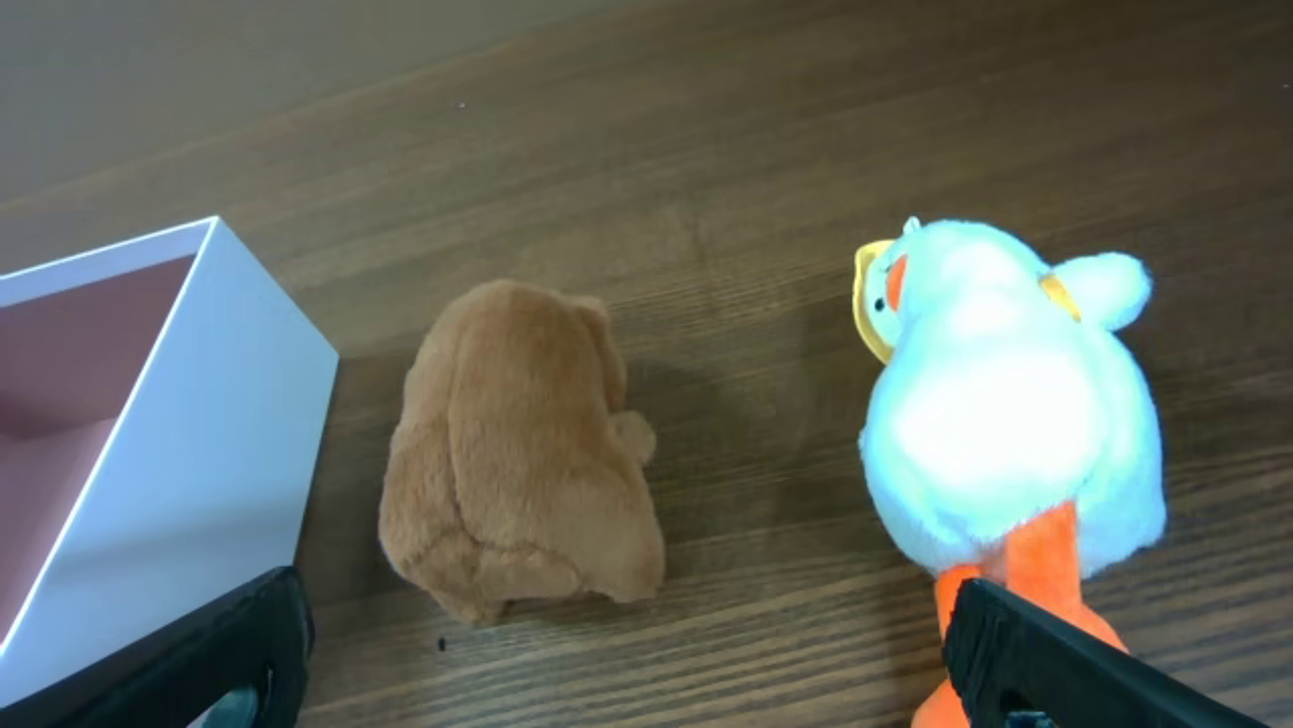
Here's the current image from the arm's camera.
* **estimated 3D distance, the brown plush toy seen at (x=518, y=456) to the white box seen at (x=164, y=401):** 121 millimeters
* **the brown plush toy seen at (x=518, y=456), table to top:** 90 millimeters
